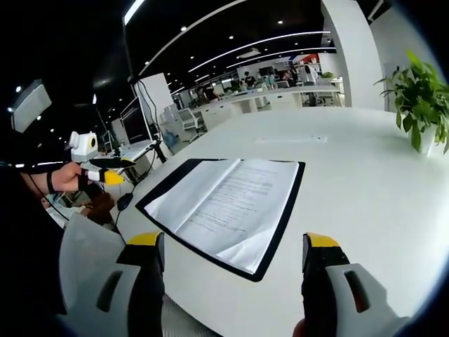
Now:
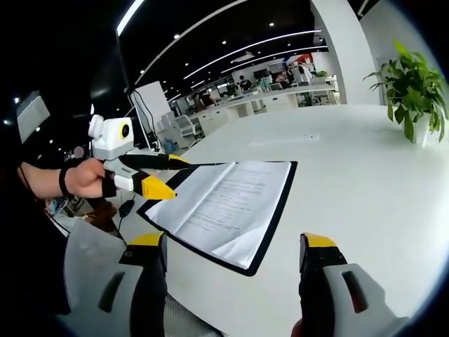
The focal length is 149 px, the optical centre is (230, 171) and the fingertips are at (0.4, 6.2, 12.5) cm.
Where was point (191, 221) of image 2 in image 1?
[193, 220]
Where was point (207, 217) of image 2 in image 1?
[211, 217]
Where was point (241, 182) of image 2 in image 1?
[247, 181]
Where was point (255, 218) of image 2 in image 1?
[262, 220]
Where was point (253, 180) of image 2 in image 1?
[260, 179]
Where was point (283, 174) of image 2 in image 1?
[290, 175]
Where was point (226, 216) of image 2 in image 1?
[231, 216]
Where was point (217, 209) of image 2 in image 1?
[222, 208]
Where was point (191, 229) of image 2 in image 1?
[194, 228]
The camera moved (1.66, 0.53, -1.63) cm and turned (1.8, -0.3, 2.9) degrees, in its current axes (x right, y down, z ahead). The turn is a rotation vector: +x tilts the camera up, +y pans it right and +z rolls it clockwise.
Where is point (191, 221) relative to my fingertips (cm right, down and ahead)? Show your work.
Same point in image 1: (193, 220)
Lens distortion: small
Without the rotation = (193, 220) rotated by (-1.8, 0.3, -2.9) degrees = (196, 227)
Parallax in y = 227 - 221 = 6 px, too small to triangulate
Estimated depth ≈ 31.7 cm
Right of the camera ≈ -9.0 cm
Down from the camera ≈ 11.4 cm
Offset = (right, down, depth) - fingertips = (-9.0, 11.4, 31.7) - (0.4, 6.2, 12.5) = (-9.4, 5.2, 19.2) cm
Is that point where the fingertips would close? no
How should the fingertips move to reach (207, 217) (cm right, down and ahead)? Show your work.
Same point in image 1: (211, 217)
Lens distortion: small
Without the rotation = (211, 217) rotated by (-1.8, 0.3, -2.9) degrees = (214, 223)
Parallax in x = 214 - 207 = 7 px, too small to triangulate
Estimated depth ≈ 31.0 cm
Right of the camera ≈ -5.1 cm
Down from the camera ≈ 10.1 cm
Offset = (right, down, depth) - fingertips = (-5.1, 10.1, 31.0) - (0.4, 6.2, 12.5) = (-5.5, 3.9, 18.5) cm
Is that point where the fingertips would close? no
